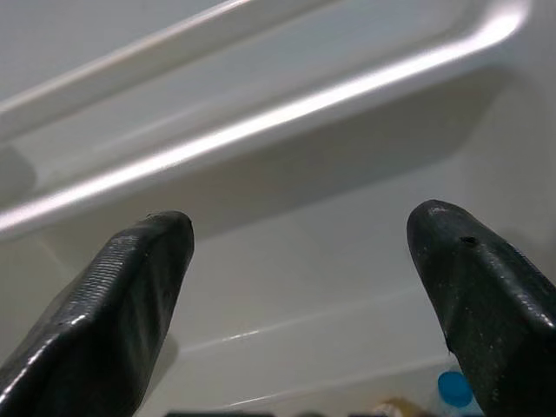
Question: How far back from the lens is the spot at (114,311)?
[a] 12.6cm [b] 56.8cm [c] 26.7cm [d] 5.9cm
Answer: [d] 5.9cm

Question: What's the z-distance of the spot at (504,270) from the camera?
[a] 6.3cm [b] 2.9cm
Answer: [a] 6.3cm

Question: How far off is the spot at (468,288) from whoever took this picture?
[a] 4.4cm [b] 7.1cm
Answer: [b] 7.1cm

Question: What distance separates the spot at (257,133) from the camera?
[a] 7.4cm [b] 21.6cm [c] 15.1cm [d] 10.5cm
Answer: [c] 15.1cm

Question: How much farther off is the spot at (202,146) than the spot at (82,317)?
[a] 6.3cm [b] 2.5cm [c] 4.0cm [d] 9.9cm
Answer: [d] 9.9cm

Question: Say the depth of the spot at (454,56).
[a] 22.8cm [b] 38.6cm [c] 13.4cm
Answer: [c] 13.4cm

